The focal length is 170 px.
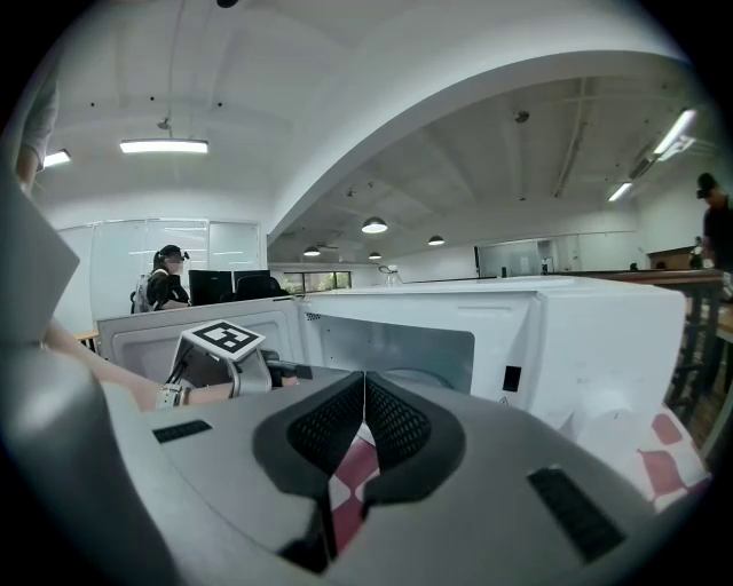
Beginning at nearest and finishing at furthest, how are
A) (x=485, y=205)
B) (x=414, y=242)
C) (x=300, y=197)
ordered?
(x=300, y=197), (x=485, y=205), (x=414, y=242)

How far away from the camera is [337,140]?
1350 mm

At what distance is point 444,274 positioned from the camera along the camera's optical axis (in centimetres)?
557.2

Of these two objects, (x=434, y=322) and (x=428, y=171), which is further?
(x=428, y=171)

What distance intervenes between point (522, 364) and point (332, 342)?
346mm

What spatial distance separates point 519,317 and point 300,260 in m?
6.088

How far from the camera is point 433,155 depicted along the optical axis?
2633mm

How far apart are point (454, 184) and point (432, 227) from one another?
2020 mm

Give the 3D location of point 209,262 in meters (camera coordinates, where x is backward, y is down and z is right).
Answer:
(-2.304, -0.485, -2.698)

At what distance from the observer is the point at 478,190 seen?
3.685m

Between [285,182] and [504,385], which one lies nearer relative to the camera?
[504,385]

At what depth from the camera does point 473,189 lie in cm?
365.4

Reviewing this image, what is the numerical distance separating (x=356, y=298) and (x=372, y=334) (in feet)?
0.952

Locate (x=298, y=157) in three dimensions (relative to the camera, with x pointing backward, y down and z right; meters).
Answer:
(-2.030, -1.936, -1.006)

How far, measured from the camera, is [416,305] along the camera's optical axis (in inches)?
6.17

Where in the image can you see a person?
(166,280)

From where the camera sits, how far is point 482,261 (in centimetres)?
500.8

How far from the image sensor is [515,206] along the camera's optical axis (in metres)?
3.674
